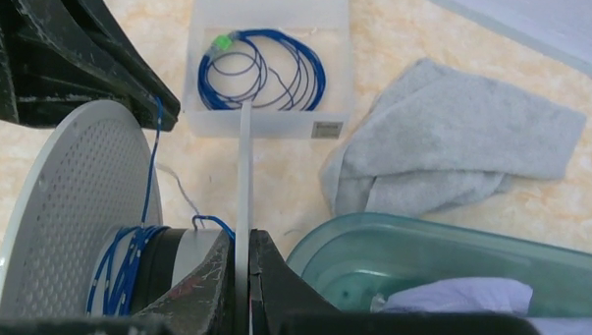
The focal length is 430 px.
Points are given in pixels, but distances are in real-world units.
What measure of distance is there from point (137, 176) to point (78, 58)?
0.210 feet

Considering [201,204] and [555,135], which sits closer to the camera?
[201,204]

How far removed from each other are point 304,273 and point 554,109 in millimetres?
346

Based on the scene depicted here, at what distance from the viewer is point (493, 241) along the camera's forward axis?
0.351 metres

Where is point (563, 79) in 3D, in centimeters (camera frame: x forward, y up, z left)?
(51.2, 10.1, -30.4)

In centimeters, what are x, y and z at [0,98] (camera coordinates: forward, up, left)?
(17.7, 3.1, 13.1)

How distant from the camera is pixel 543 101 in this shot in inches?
19.35

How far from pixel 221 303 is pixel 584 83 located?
560mm

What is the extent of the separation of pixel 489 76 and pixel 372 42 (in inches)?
5.46

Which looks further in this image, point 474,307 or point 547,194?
point 547,194

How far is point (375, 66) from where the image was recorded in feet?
1.670

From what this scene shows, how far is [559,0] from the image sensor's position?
1.656 feet

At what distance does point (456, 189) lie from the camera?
40.7 centimetres

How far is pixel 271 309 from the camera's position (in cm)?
7.7

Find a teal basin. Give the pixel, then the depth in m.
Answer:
(432, 259), 0.378 m

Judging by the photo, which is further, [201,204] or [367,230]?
[201,204]

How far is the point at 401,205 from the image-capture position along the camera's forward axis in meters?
0.409

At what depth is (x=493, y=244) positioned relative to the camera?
0.350 m
